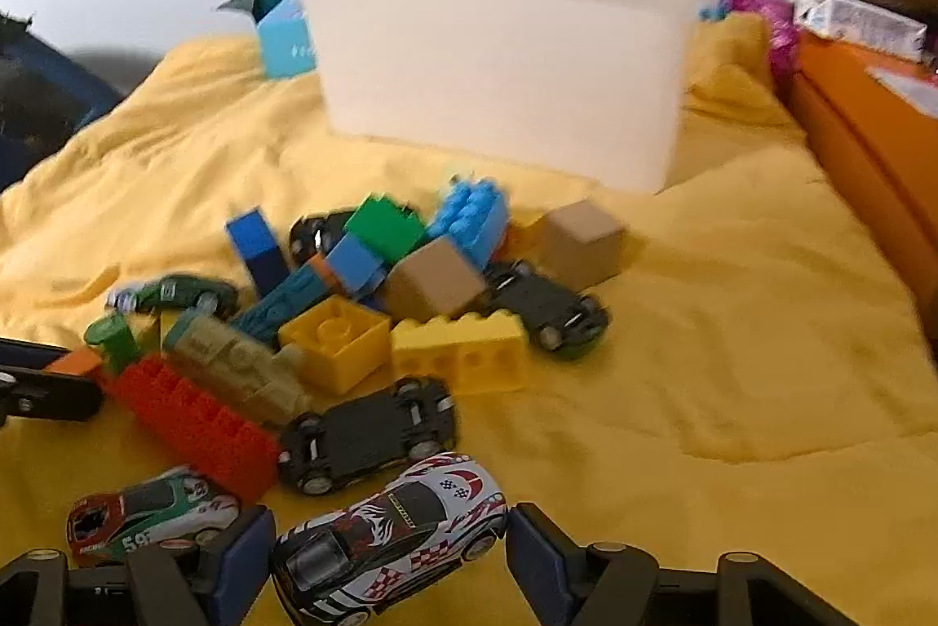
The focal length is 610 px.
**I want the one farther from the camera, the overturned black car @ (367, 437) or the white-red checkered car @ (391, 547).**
I'd go with the overturned black car.

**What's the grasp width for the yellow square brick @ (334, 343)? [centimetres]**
3.8 cm wide.

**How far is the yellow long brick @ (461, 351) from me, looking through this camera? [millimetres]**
About 214 mm.

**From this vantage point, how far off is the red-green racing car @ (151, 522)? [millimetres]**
About 179 mm from the camera.

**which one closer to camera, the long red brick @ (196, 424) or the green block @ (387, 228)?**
That's the long red brick.

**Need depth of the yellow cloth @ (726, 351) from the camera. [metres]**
About 0.226 m from the camera.

